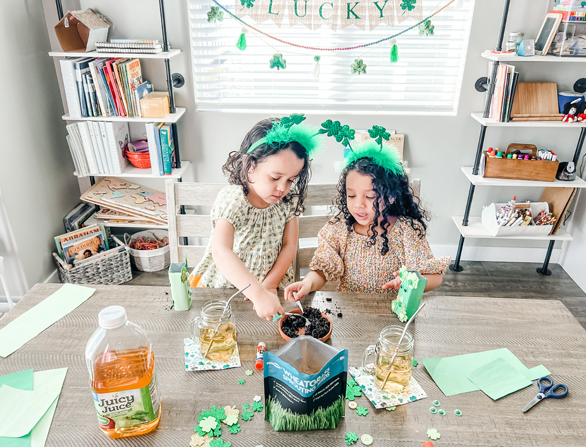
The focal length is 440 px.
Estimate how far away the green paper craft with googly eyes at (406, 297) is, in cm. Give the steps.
Opposite edges: (416, 271), (400, 321)
Physical size ≈ 14.2 cm
Size in the image = sqrt((416 - 400)^2 + (321 - 271)^2) = 52 px
Depth = focal length * physical size / size in the image = 440 * 14.2 / 52 = 120.2 cm
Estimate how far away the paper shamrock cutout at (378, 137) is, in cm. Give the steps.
Opposite edges: (374, 125), (388, 140)
Physical size ≈ 5.9 cm
Size in the image = sqrt((388 - 374)^2 + (140 - 125)^2) = 21 px
Depth = focal length * physical size / size in the image = 440 * 5.9 / 21 = 123.6 cm
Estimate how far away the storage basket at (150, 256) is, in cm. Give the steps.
Opposite edges: (128, 250), (169, 250)
Physical size ≈ 25.6 cm
Size in the image = 169 - 128 = 41 px
Depth = focal length * physical size / size in the image = 440 * 25.6 / 41 = 274.7 cm
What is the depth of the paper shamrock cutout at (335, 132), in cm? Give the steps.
Opposite edges: (321, 123), (354, 139)
Physical size ≈ 10.1 cm
Size in the image = sqrt((354 - 321)^2 + (139 - 123)^2) = 37 px
Depth = focal length * physical size / size in the image = 440 * 10.1 / 37 = 120.1 cm
